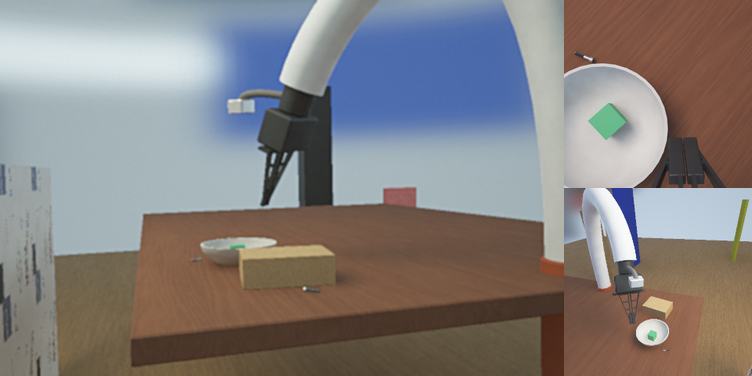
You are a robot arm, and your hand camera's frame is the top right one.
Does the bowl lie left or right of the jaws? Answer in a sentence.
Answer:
The lateral correction needed for the bowl is to the left.
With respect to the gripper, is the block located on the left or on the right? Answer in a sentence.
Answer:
Relative to my fingers, the block is on my left.
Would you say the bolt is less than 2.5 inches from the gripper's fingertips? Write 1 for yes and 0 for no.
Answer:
0
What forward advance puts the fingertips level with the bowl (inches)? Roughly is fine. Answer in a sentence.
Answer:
Along the tool axis, the bowl sits beyond the tool tip by 3 inches.
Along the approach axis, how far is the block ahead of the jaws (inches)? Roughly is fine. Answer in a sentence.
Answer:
Counting only the direction the gripper points, the block is ahead of the jaw tips by 2 inches.
